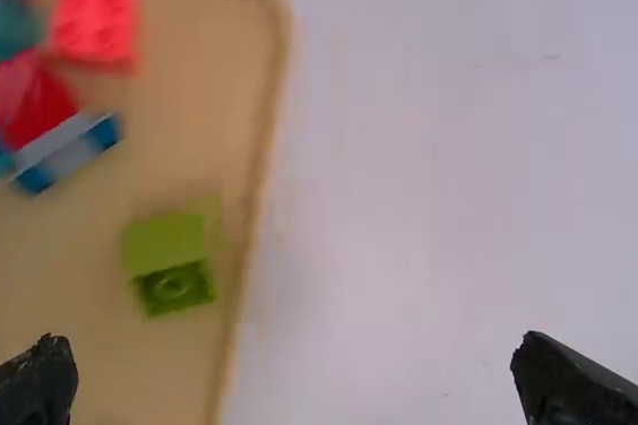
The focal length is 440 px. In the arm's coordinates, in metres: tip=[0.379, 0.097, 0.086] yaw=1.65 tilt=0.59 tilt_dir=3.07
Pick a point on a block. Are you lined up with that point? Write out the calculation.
Block: pixel (93, 22)
Spot straight below the gripper: (264, 304)
Gap right in the picture ≈ -0.074 m
Gap up in the picture ≈ 0.123 m
Picture right, in the arm's axes = (cos(yaw), sin(yaw)) = (cos(1.65), sin(1.65)) = (-0.079, 0.997)
Picture up, in the arm's axes = (-sin(yaw), cos(yaw)) = (-0.997, -0.079)
Move = gap right · picture right + gap up · picture up = -0.074 · (-0.079, 0.997) + 0.123 · (-0.997, -0.079) = (-0.117, -0.083) m
Target = tip + move = (0.379, 0.097) + (-0.117, -0.083) = (0.262, 0.014) m
Length of the move = √((-0.117)² + (-0.083)²) = 0.143 m
Lined up (within 0.02 m)? 0.143 ≥ 0.02, so no
